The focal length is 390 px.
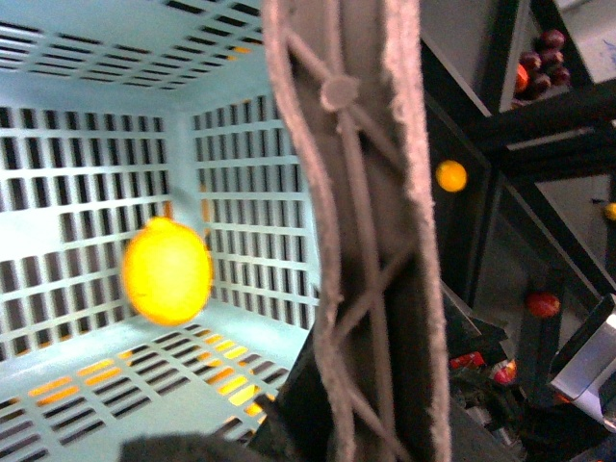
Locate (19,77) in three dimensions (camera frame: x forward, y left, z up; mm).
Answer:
(234, 177, 97)

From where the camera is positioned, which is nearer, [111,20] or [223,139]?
[111,20]

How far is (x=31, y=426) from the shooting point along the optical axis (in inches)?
8.72

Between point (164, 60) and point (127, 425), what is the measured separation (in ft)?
0.73

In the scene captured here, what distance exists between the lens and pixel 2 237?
0.811 ft

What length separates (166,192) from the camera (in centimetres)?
32.0

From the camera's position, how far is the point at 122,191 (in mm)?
298

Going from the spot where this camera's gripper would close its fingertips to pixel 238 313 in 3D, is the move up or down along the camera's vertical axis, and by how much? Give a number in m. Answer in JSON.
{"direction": "down", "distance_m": 0.048}

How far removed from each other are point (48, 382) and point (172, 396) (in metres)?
0.09

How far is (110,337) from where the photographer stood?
0.30m

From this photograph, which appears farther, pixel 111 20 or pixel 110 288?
pixel 110 288

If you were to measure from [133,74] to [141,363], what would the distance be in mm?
202

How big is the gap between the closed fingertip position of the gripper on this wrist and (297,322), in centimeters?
19.7

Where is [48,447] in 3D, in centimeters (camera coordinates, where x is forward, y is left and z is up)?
(20.8, 14.2, -11.5)

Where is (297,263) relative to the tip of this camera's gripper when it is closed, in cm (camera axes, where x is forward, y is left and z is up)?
(17.6, 1.8, -0.1)

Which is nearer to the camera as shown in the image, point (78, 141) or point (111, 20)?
point (111, 20)

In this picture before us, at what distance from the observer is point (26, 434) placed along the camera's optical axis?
0.21m

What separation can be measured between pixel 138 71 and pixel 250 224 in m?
0.13

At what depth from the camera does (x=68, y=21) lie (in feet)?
0.60

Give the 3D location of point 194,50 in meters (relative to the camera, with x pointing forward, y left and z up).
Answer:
(0.227, 0.067, 0.110)

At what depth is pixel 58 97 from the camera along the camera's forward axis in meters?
0.25

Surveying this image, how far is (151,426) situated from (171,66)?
22.4 centimetres

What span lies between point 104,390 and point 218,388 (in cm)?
7.4

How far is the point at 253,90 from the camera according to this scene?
26.5cm
